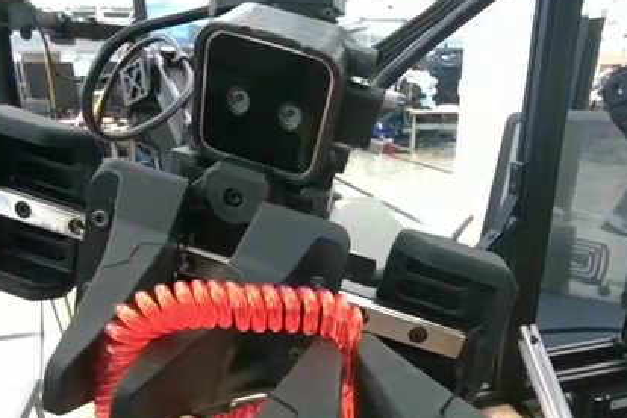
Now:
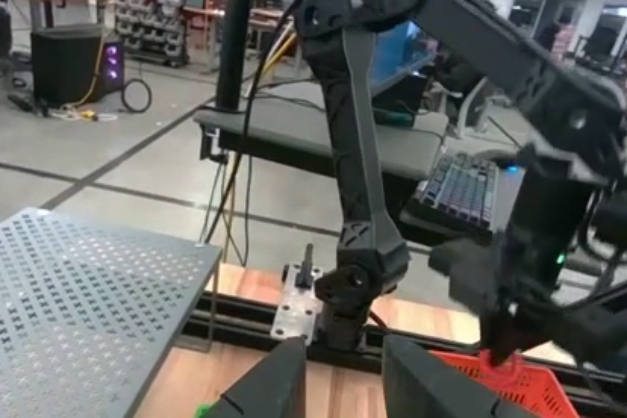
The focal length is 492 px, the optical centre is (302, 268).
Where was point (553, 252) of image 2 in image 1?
moved
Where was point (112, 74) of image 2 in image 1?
out of view
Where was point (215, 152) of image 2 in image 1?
hidden
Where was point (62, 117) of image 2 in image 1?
out of view
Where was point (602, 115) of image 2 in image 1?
moved
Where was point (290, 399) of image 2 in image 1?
on the gripper
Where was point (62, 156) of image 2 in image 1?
out of view
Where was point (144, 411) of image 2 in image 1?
out of view
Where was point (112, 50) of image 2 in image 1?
out of view
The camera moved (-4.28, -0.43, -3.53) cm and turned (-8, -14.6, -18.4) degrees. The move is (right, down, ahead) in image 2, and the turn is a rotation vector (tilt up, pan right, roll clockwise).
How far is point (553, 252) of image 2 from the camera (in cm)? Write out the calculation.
In image 1: it moved, so can't triangulate
Depth: about 40.8 cm
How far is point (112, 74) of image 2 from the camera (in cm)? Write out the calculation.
In image 1: out of view, so can't triangulate
Depth: about 416.2 cm
